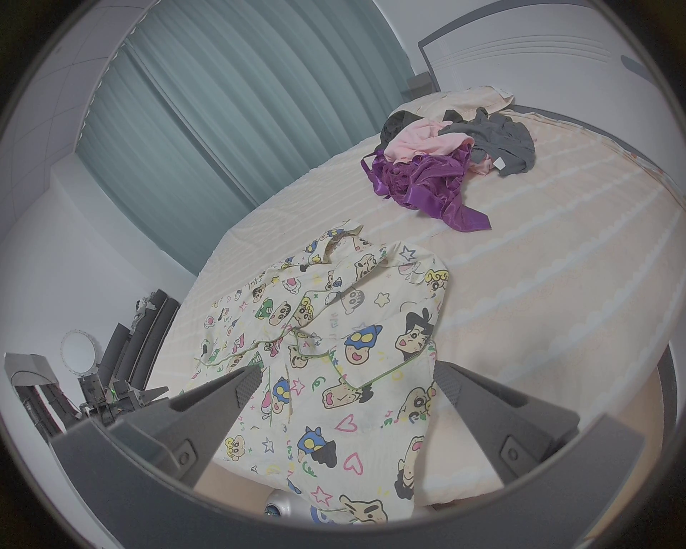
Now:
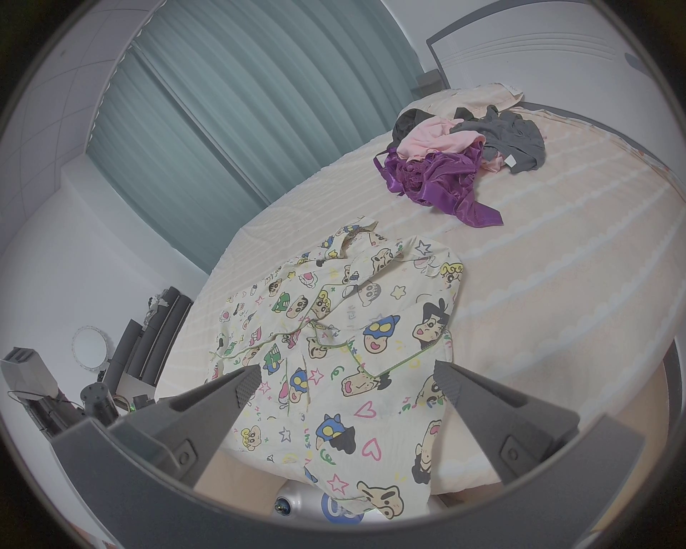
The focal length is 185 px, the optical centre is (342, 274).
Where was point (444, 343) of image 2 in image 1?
[428, 354]
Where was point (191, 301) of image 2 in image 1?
[178, 305]
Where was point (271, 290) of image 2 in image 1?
[255, 295]
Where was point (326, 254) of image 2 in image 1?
[310, 259]
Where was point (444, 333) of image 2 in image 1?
[428, 344]
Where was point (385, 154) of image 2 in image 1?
[373, 157]
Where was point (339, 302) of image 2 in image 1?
[322, 310]
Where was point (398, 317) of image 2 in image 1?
[380, 328]
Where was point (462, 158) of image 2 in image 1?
[449, 161]
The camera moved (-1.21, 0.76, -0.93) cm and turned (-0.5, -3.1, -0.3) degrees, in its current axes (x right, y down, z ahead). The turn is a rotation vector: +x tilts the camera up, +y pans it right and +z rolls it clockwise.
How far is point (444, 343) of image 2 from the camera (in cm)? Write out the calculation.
Same point in image 1: (428, 354)
Lens distortion: too large to triangulate
Estimated depth: about 17.5 cm
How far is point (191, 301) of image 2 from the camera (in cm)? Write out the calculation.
Same point in image 1: (178, 305)
Lens distortion: too large to triangulate
Estimated depth: about 200.7 cm
